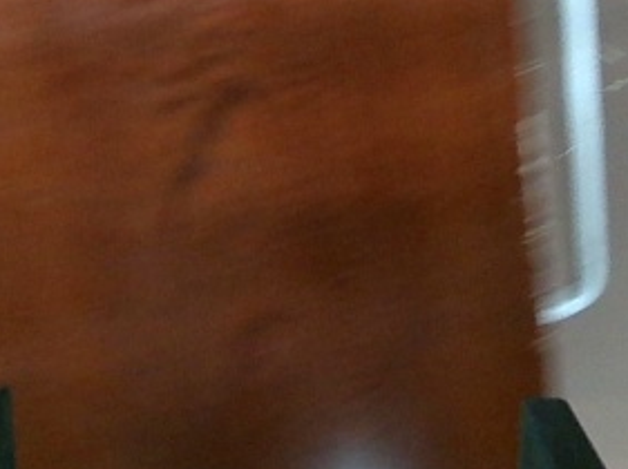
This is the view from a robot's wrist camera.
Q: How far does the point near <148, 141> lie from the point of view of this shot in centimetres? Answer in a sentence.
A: The camera is 29.9 cm from the point near <148, 141>.
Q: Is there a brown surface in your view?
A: Yes, a reddish-brown surface fills most of the view.
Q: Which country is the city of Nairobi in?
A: Kenya
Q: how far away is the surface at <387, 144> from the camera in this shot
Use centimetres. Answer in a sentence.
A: I'd estimate 29.8 cm.
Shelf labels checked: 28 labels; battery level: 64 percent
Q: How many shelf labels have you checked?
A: I have checked 28 labels.
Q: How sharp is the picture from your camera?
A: It is quite blurry, with streaks that suggest motion.
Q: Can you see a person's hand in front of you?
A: No, there is no hand in view.
